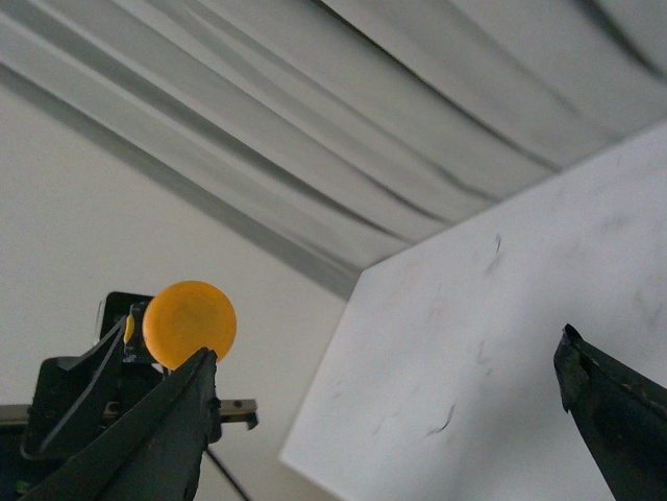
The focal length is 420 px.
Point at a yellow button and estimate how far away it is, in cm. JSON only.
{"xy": [189, 317], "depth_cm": 19.1}
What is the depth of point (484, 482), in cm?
39.8
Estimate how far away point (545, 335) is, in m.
0.44
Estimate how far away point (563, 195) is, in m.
0.55
